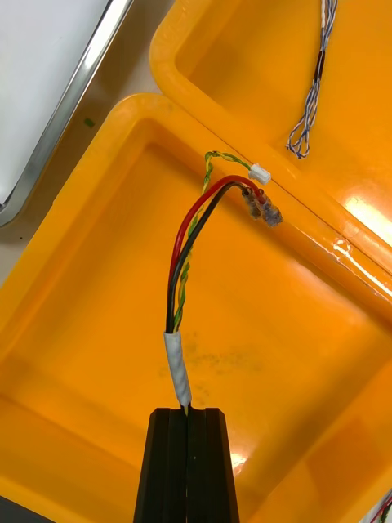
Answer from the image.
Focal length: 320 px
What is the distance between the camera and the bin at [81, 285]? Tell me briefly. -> It's roughly 27.8 cm from the lens.
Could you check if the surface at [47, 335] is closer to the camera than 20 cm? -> no
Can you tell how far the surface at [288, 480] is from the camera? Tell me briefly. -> 32.8 cm or so.
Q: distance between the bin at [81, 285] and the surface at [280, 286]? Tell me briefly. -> Just about 17.5 cm.
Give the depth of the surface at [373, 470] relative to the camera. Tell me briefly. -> Looks like 26.1 cm.
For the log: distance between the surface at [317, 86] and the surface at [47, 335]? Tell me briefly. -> approx 30.7 cm
